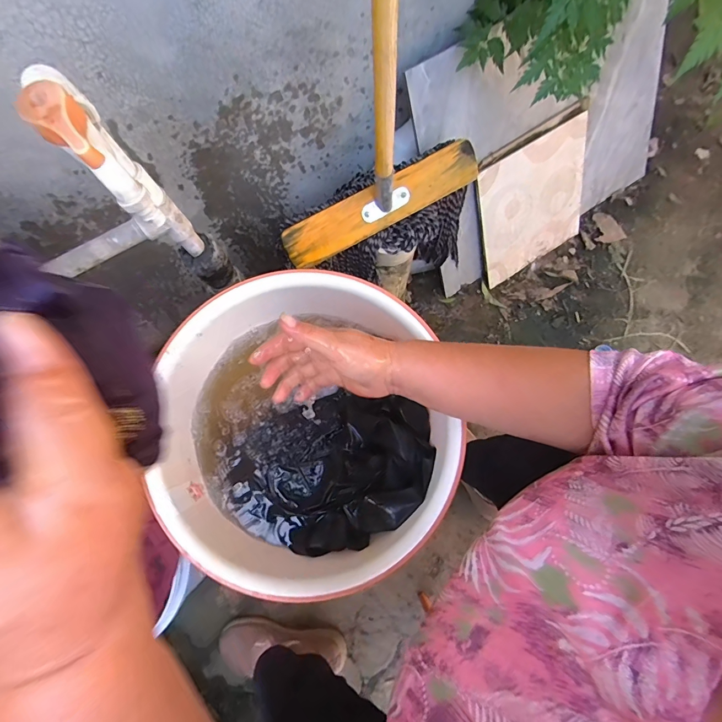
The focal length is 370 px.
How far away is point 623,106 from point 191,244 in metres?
1.035

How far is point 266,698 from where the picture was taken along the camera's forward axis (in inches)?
21.61

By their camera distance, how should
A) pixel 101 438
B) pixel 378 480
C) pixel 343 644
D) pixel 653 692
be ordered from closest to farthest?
pixel 101 438
pixel 653 692
pixel 378 480
pixel 343 644

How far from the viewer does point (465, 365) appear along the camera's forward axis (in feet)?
1.083

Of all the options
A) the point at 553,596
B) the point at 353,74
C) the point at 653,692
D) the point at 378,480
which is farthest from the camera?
the point at 353,74

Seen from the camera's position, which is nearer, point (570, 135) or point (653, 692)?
point (653, 692)

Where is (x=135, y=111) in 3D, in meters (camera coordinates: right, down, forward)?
(-0.268, -0.297, 0.442)

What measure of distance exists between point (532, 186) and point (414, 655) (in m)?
0.906

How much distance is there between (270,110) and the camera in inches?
21.96

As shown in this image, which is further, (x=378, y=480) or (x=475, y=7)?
(x=475, y=7)

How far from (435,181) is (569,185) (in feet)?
1.470

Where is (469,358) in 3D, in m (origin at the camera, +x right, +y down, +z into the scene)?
(0.098, -0.002, 0.335)

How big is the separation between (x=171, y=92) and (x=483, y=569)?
60.7cm

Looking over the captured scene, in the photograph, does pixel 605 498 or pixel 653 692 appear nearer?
pixel 653 692

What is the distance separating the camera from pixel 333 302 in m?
0.544

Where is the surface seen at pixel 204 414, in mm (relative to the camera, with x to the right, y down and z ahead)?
(-211, 72, 502)

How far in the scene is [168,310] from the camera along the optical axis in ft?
2.574

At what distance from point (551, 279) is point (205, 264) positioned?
84.2 cm

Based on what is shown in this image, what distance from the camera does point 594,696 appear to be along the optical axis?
7.17 inches

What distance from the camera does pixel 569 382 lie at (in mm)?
312

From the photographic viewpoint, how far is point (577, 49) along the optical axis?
1.749 ft

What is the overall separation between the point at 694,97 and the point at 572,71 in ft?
2.851

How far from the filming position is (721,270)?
97.2 cm
